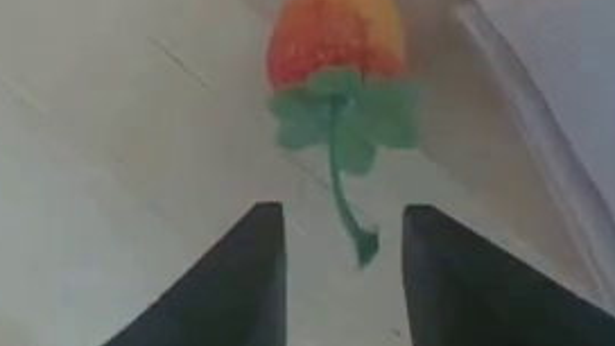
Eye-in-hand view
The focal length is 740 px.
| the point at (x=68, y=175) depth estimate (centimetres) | 15.5 |
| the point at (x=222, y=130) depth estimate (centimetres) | 14.6 |
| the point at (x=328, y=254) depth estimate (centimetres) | 15.1 |
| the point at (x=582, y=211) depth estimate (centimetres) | 12.0 |
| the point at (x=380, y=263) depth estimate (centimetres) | 15.0 |
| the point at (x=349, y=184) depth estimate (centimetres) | 14.5 |
